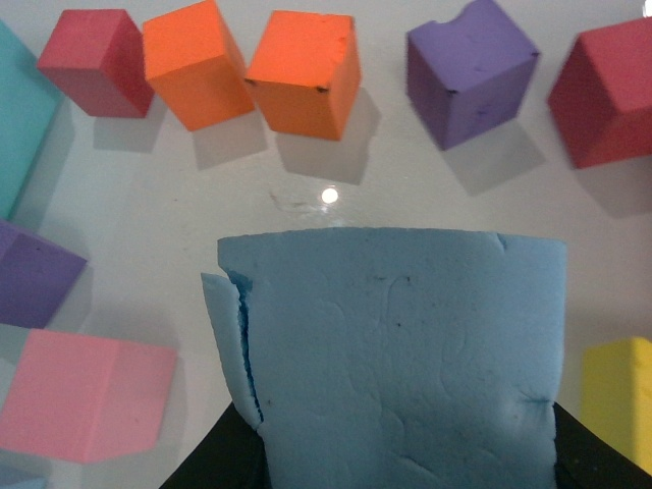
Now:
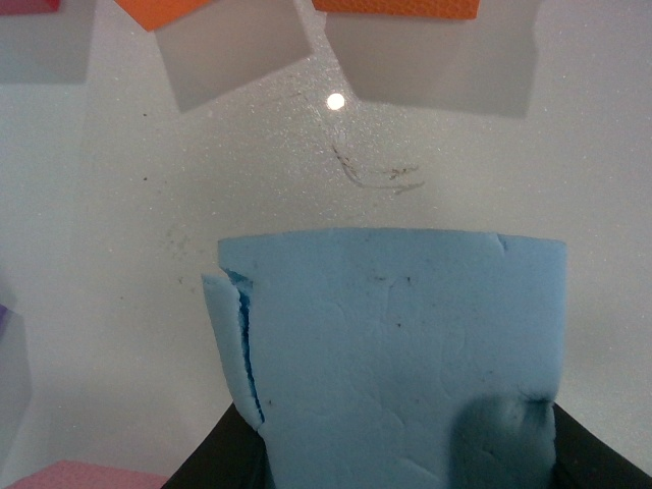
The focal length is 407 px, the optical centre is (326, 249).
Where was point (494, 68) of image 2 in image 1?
[350, 164]
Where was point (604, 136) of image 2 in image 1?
[394, 198]
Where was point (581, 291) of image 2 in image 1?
hidden
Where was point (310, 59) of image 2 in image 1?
[266, 153]
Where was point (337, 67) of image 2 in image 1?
[278, 158]
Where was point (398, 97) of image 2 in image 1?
[305, 174]
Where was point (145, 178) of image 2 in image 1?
[173, 203]
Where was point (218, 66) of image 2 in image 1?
[221, 152]
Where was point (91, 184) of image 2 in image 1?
[143, 204]
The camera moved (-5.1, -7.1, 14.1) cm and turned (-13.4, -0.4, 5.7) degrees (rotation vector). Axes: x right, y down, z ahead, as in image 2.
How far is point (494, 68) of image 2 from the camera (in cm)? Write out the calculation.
Same point in image 1: (350, 164)
Lens distortion: small
With the camera's turn undone = (350, 164) rotated by (13.4, 0.4, -5.7) degrees = (341, 55)
Disparity in x = 341 - 494 = -153 px
Pixels from centre = 341 - 326 = 15 px
Depth = (focal length · move right - pixels from centre · move ahead) / disparity = (407 · (-5.1) - 15 · 14.1) / (-153) = (-2075.7 - 211.5) / (-153) = -2287.2 / (-153) = 14.9 cm
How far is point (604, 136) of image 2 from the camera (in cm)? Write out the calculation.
Same point in image 1: (394, 198)
Lens distortion: small
With the camera's turn undone = (394, 198) rotated by (13.4, 0.4, -5.7) degrees = (391, 89)
Disparity in x = 391 - 604 = -213 px
Pixels from centre = 391 - 326 = 65 px
Depth = (focal length · move right - pixels from centre · move ahead) / disparity = (407 · (-5.1) - 65 · 14.1) / (-213) = (-2075.7 - 916.5) / (-213) = -2992.2 / (-213) = 14.0 cm
